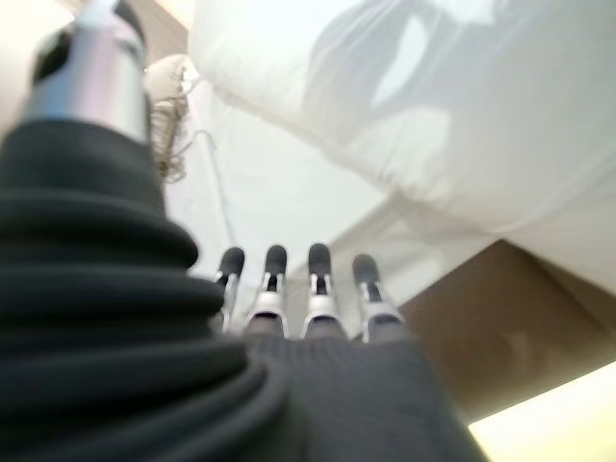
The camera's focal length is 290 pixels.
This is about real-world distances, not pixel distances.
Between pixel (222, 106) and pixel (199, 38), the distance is 0.17 m.
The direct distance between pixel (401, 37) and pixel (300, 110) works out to 0.14 m.
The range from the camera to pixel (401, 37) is 0.28 m.
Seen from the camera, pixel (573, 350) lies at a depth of 0.32 m.
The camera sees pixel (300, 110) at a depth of 0.39 m.
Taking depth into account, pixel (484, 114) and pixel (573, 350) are 0.30 m apart.
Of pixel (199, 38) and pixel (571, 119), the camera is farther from pixel (199, 38).
